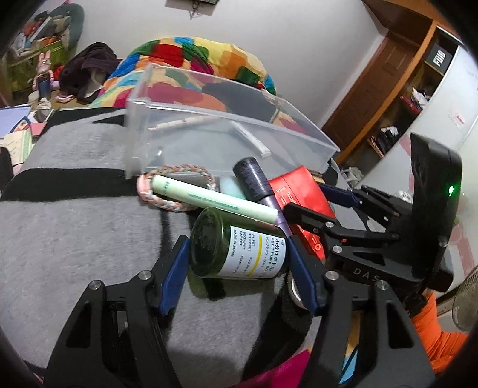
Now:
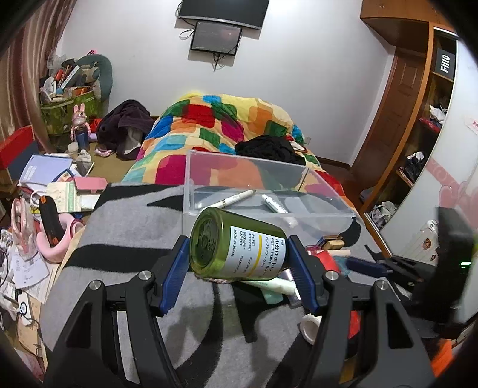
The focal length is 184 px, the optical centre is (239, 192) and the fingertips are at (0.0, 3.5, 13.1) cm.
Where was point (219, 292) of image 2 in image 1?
[169, 224]
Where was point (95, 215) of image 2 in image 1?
[37, 143]
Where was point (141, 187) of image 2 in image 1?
[91, 110]
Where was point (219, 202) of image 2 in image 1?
[178, 120]
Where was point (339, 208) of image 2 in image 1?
[319, 140]
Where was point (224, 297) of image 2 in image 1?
[176, 231]
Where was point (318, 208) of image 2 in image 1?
[293, 143]
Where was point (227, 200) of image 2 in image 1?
[188, 120]
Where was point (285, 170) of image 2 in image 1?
[257, 99]
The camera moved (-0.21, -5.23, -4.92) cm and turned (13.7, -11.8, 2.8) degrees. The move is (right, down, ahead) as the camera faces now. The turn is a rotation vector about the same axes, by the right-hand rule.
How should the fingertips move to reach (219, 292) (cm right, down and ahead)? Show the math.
In image 1: (169, 224)
Lens distortion: too large to triangulate
Depth ~ 18.2 cm
Right of the camera ~ -2.2 cm
Down from the camera ~ 11.1 cm
Offset = (right, down, depth) - fingertips = (-2.2, 11.1, 18.2) - (0.0, 3.5, 13.1) = (-2.2, 7.6, 5.1) cm
Between the fingers? no
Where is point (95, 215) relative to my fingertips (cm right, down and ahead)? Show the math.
In image 1: (37, 143)
Lens distortion: too large to triangulate
Depth ~ 22.6 cm
Right of the camera ~ -23.0 cm
Down from the camera ~ 3.6 cm
Offset = (right, down, depth) - fingertips = (-23.0, 3.6, 22.6) - (0.0, 3.5, 13.1) = (-23.0, 0.1, 9.5) cm
Between the fingers? no
